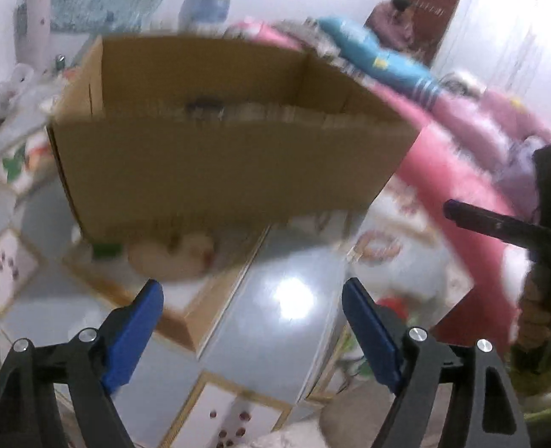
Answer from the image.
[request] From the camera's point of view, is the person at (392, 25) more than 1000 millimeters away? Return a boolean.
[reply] true
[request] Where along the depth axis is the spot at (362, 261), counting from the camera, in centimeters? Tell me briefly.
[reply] The spot at (362, 261) is at a depth of 24.1 centimeters.
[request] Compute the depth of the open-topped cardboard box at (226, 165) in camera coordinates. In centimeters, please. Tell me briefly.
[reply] The estimated depth of the open-topped cardboard box at (226, 165) from the camera is 15.9 centimeters.
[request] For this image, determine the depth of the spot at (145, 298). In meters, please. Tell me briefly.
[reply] Measured from the camera, the spot at (145, 298) is 0.091 meters away.
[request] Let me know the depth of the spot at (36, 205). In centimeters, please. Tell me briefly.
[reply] The estimated depth of the spot at (36, 205) from the camera is 16.4 centimeters.
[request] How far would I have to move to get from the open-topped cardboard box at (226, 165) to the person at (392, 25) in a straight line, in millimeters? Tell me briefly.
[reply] distance from the open-topped cardboard box at (226, 165) to the person at (392, 25) is roughly 2177 millimeters
